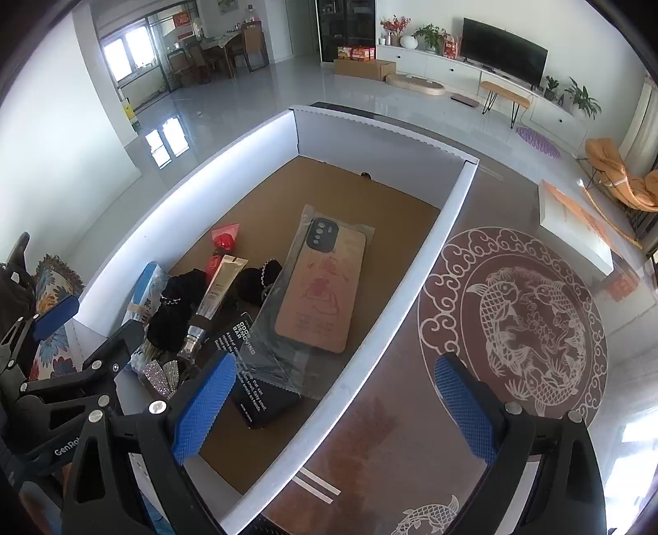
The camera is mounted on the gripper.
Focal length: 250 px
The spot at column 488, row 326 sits 0.273 m from the camera.
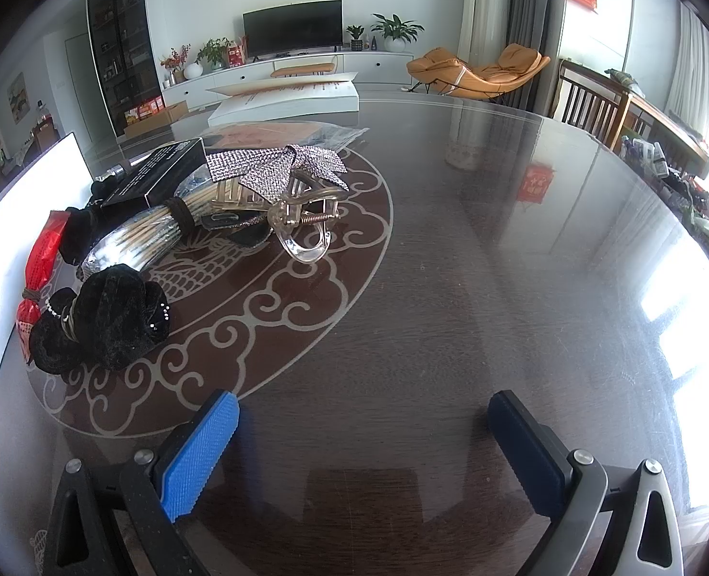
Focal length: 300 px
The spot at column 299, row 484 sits 0.095 m from the camera.
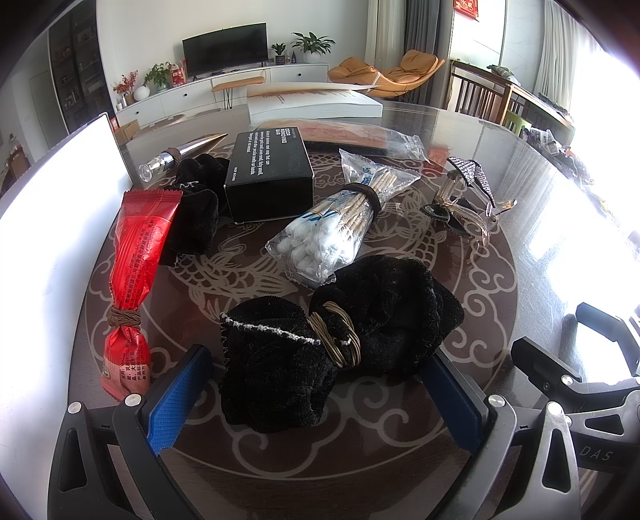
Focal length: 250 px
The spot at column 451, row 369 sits 0.084 m from the camera.
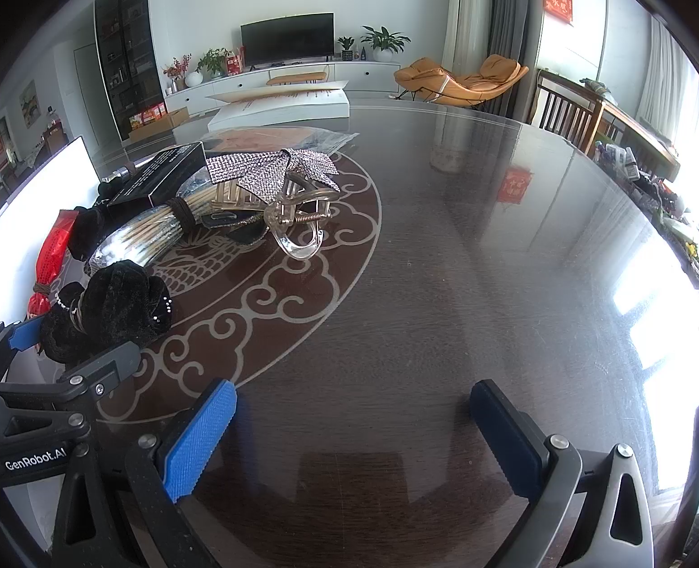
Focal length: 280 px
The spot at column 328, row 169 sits 0.173 m from the camera.
